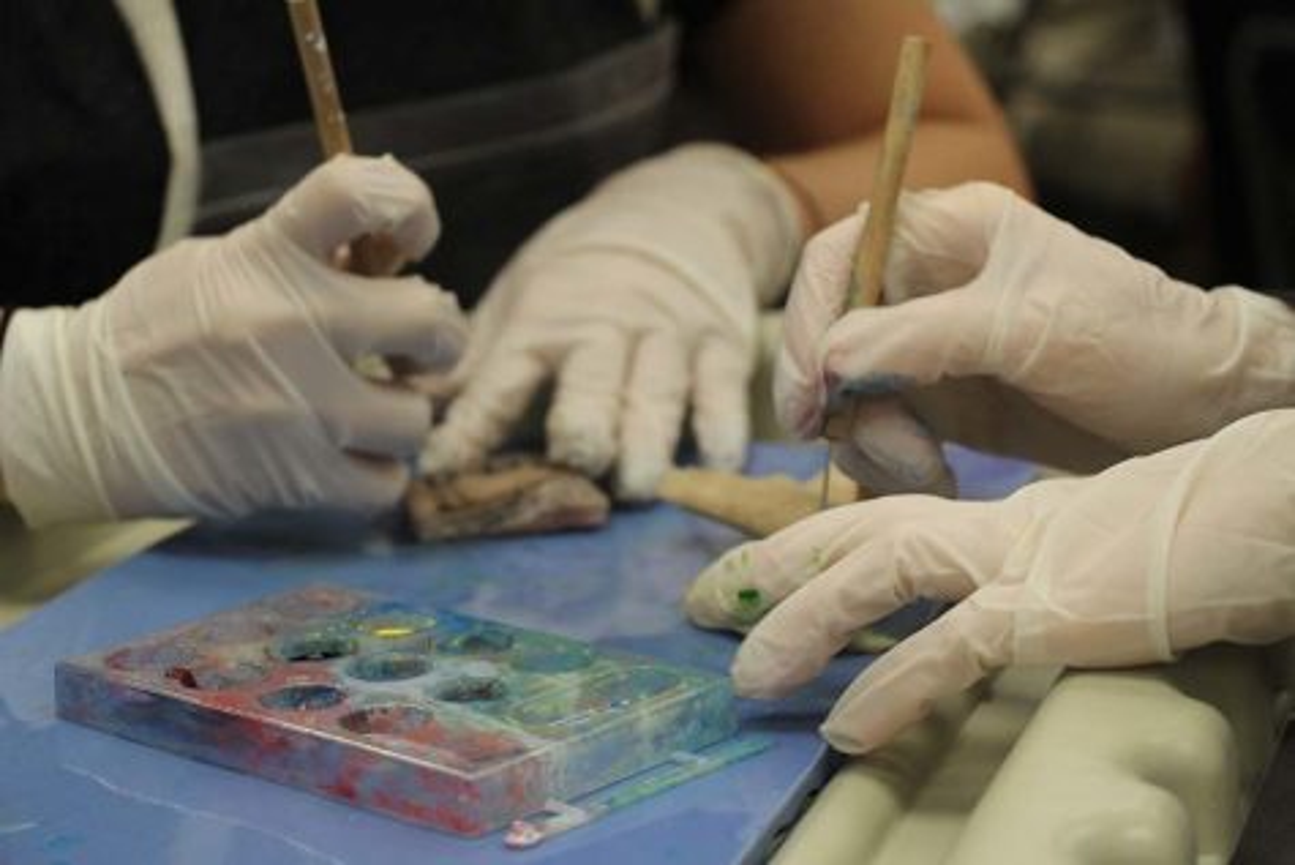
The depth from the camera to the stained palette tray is 74 cm.
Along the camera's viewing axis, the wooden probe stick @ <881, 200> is 81 cm out.
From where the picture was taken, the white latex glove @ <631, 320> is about 99 cm away.
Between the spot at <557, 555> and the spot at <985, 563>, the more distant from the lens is the spot at <557, 555>.
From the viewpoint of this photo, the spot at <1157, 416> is 80 cm away.
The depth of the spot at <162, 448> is 89 cm.
